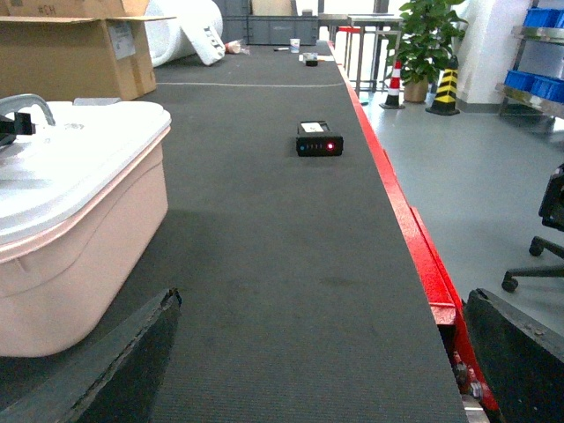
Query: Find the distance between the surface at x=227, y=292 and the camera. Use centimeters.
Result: 41.0 centimetres.
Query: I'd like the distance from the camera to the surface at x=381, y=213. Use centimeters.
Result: 56.3 centimetres.
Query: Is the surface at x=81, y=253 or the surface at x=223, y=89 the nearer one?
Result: The surface at x=81, y=253.
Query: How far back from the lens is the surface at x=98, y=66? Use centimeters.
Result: 110.0 centimetres.
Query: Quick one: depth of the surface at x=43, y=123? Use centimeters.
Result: 41.4 centimetres.
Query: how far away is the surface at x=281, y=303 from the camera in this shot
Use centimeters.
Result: 39.4 centimetres.
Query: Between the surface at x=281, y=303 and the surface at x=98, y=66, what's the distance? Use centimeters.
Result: 108.3 centimetres.
